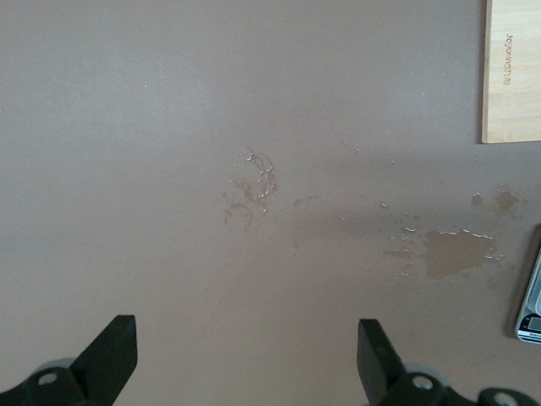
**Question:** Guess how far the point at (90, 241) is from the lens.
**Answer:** approximately 59.7 centimeters

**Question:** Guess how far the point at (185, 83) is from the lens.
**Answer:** approximately 55.4 centimeters

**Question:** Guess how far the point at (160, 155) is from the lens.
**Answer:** approximately 57.3 centimeters

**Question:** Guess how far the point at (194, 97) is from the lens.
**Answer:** approximately 55.8 centimeters

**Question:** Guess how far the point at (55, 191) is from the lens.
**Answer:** approximately 58.1 centimeters

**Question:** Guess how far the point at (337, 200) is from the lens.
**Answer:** approximately 58.9 centimeters

